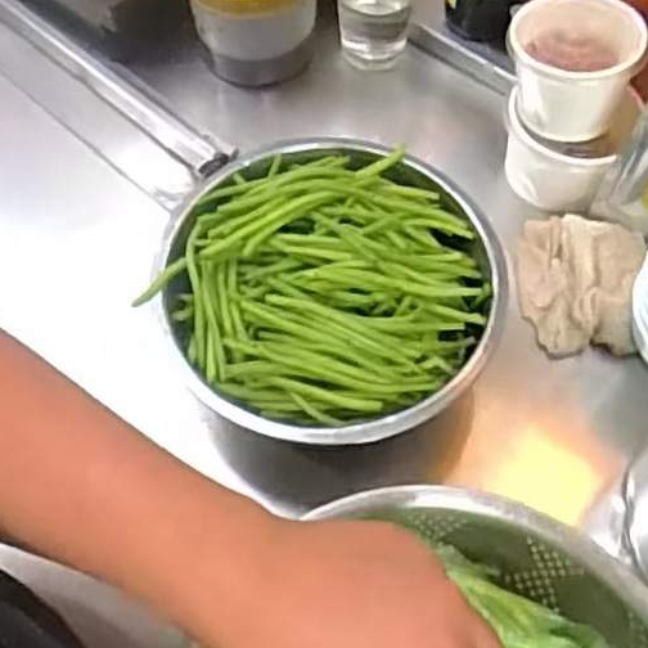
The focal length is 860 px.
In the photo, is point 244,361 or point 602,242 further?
point 602,242

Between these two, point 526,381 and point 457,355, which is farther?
point 526,381

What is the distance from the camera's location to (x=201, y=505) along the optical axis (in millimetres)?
394

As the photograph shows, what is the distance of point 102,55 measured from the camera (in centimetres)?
79.1

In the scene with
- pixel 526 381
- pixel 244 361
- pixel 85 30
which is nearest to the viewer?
pixel 244 361

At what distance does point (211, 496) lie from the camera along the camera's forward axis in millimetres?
401

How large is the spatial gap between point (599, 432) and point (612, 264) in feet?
0.54

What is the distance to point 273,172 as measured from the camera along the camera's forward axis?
64.1cm

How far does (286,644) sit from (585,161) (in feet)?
1.46

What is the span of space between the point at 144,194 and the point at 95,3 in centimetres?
19.4

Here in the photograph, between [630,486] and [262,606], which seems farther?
[630,486]

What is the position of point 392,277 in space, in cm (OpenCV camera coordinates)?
(4.7, -3.4, 58.9)

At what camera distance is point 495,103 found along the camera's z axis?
0.81 meters

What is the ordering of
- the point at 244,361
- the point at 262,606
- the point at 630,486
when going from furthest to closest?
the point at 630,486
the point at 244,361
the point at 262,606

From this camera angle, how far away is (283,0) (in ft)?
2.30

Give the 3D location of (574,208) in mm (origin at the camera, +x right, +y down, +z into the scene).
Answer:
(205, -97, 700)

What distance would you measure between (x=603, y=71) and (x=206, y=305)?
32.6 centimetres

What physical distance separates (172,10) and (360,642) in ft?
1.94

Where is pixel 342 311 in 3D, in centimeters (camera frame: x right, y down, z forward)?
(1.2, -1.0, 57.5)

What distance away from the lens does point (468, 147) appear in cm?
84.4

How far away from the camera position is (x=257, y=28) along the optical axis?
727mm

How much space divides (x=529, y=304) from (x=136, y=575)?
402mm

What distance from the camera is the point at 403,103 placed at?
0.84 m
